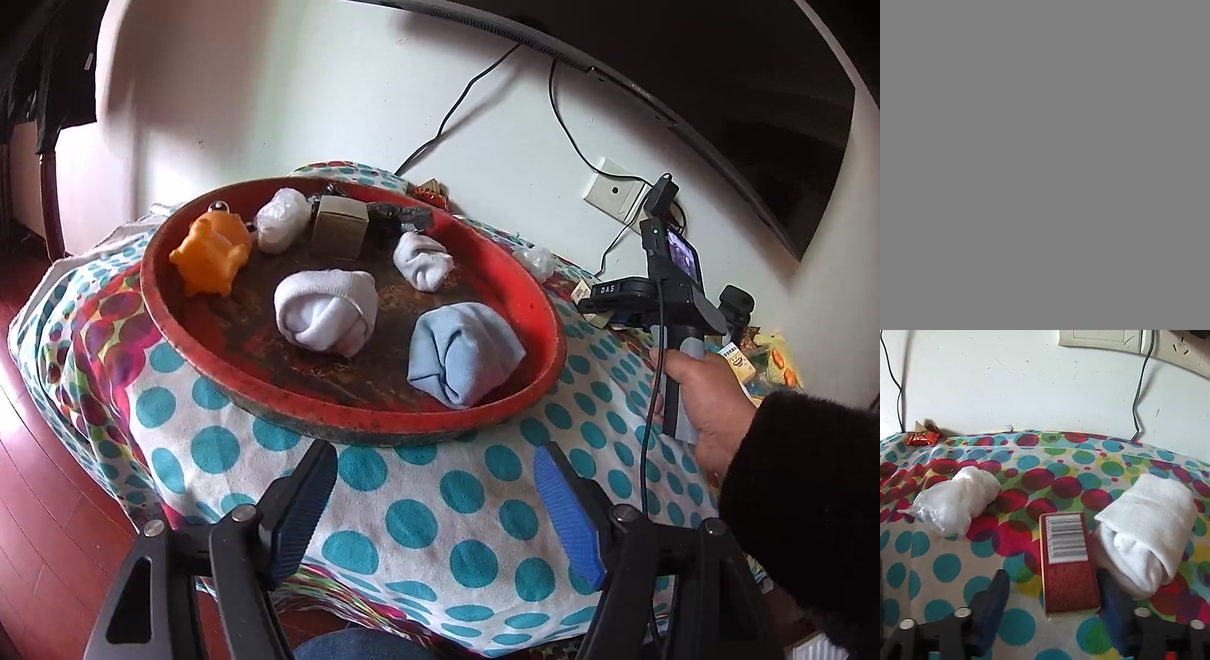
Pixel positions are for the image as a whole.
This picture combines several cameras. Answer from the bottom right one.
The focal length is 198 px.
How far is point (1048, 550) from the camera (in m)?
0.109
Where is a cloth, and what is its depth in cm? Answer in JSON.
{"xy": [949, 566], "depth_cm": 13.5}
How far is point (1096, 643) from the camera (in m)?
0.102
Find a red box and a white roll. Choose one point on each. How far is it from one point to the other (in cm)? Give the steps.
Red box: at (1067, 563), depth ≈ 10.4 cm
White roll: at (1144, 531), depth ≈ 9.6 cm
Difference across the image ≈ 4.4 cm
Depth difference = 10.4 − 9.6 = 0.8 cm
Distance = √(difference across the image² + depth difference²) = √(4.4² + 0.8²) = 4.5 cm
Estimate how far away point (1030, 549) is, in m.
0.143
